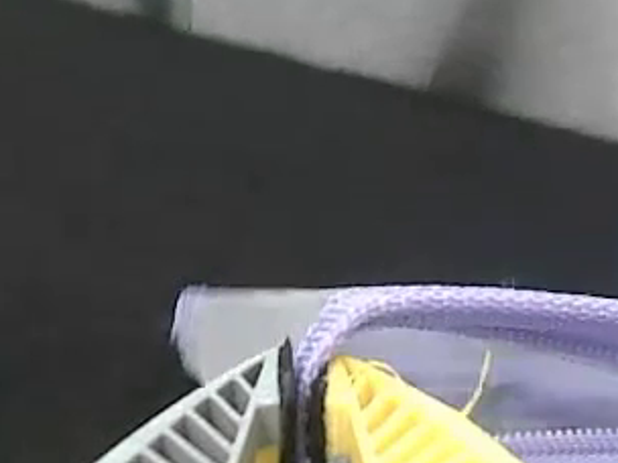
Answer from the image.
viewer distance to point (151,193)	387 millimetres
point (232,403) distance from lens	129 millimetres
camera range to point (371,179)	406 millimetres
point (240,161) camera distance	409 millimetres
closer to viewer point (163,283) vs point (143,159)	point (163,283)
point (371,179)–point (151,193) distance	94 millimetres
